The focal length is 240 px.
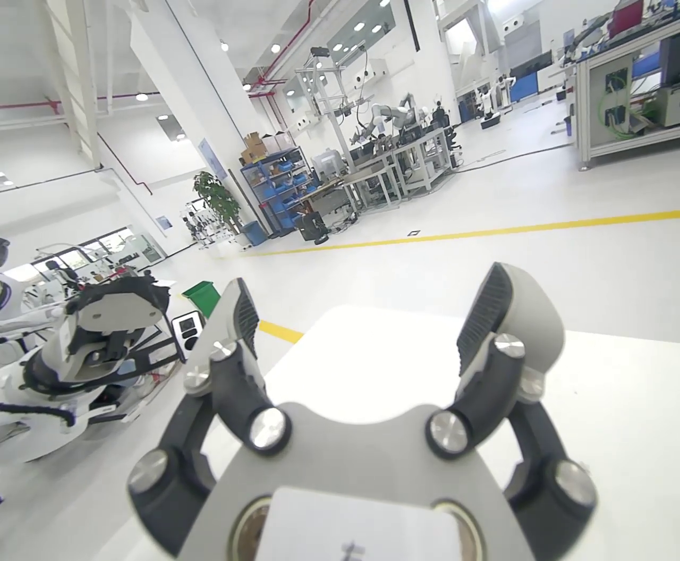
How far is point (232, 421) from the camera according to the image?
2.47 inches

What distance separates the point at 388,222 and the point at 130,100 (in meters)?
6.68

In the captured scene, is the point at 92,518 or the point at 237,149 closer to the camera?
the point at 92,518

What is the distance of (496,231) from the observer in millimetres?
1999

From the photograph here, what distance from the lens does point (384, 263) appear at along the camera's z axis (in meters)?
2.31

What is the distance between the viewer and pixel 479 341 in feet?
0.26

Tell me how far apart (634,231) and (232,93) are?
5.32 metres

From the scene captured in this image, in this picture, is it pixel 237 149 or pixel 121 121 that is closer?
pixel 237 149

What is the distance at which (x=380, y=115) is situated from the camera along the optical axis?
127.87 inches

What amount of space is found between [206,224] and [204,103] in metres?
2.78

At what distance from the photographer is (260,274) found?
11.181ft

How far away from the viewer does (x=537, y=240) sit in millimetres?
1681

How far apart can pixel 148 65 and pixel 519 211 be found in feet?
18.05

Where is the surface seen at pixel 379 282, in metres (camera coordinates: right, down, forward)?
(0.166, 0.173, 2.057)

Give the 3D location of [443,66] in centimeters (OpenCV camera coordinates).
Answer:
(195.4, -458.8, 553.6)

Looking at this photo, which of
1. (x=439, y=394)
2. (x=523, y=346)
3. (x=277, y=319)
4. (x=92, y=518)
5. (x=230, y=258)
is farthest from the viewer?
(x=230, y=258)

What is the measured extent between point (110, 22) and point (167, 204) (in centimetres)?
348.4

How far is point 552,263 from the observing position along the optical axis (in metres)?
1.44

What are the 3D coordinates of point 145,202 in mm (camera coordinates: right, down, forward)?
(-5328, -1495, 5883)

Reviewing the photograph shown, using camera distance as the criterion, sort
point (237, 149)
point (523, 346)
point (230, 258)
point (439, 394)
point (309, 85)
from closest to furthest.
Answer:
1. point (523, 346)
2. point (439, 394)
3. point (309, 85)
4. point (237, 149)
5. point (230, 258)

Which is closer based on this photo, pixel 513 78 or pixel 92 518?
pixel 92 518

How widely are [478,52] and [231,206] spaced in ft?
21.66

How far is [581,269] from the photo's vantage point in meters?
1.32
